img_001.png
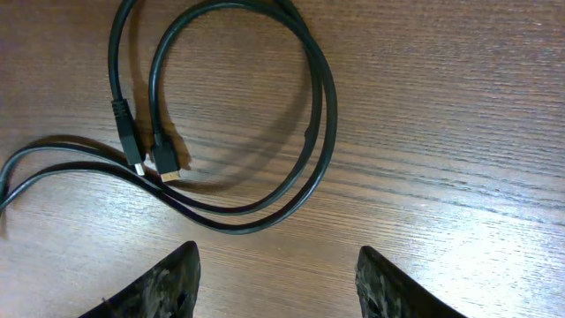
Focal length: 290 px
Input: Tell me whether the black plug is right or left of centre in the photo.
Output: left
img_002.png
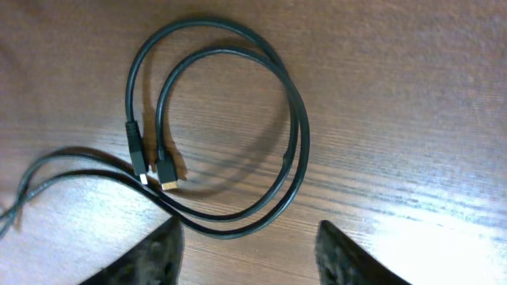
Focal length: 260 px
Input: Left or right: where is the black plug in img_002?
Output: left
